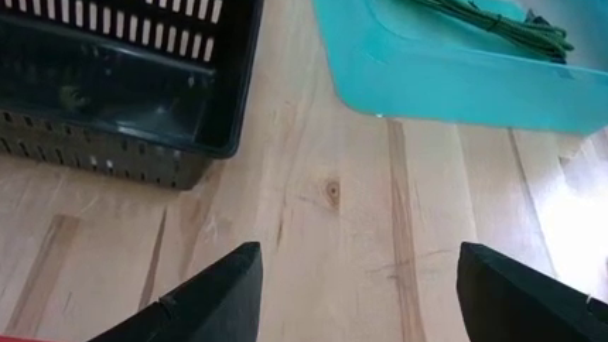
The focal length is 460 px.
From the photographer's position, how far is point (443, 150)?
30.4cm

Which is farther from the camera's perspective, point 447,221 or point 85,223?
point 447,221

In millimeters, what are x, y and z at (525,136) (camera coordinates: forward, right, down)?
(343, 169, -26)

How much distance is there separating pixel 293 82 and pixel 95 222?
147 mm

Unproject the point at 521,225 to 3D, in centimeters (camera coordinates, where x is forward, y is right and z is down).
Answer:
(28.7, 13.9, 3.5)

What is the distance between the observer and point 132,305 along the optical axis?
0.191m

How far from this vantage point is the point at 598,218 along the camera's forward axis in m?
0.315

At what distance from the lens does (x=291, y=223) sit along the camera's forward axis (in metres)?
0.236

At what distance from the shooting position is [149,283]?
0.198 metres

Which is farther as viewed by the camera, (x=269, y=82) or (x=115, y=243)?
(x=269, y=82)

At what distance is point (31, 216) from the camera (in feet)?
0.654

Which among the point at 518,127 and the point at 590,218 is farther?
the point at 518,127

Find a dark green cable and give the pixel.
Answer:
[484, 14]

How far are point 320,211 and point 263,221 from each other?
0.032 metres

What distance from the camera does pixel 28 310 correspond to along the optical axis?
0.179 meters

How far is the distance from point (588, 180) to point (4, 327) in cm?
37.0

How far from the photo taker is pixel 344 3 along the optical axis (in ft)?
0.953

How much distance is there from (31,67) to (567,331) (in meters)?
0.262
